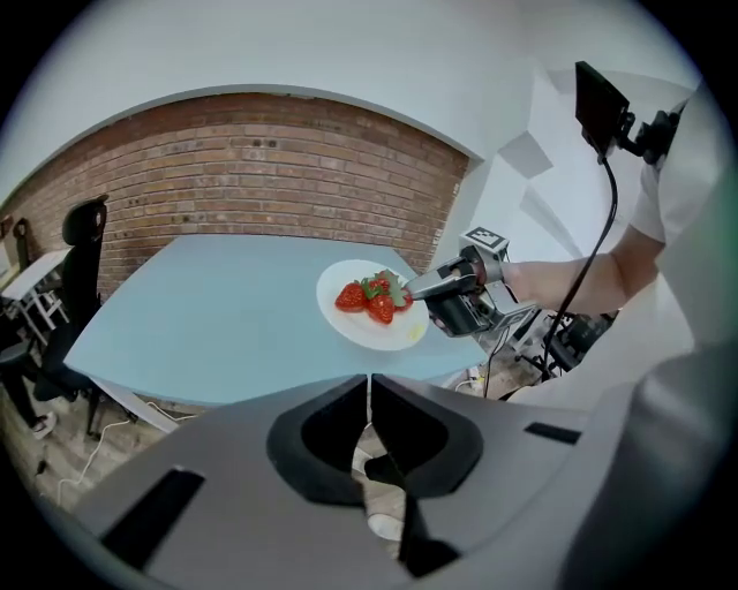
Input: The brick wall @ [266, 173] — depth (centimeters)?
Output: Around 63.1cm
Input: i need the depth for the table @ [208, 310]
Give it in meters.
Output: Around 0.349m
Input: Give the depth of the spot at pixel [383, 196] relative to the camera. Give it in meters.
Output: Around 0.853m
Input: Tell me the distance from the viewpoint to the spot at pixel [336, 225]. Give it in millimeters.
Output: Around 874mm
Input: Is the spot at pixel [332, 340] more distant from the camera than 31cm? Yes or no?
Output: Yes
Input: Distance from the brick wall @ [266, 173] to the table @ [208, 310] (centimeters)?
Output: Around 65.4cm
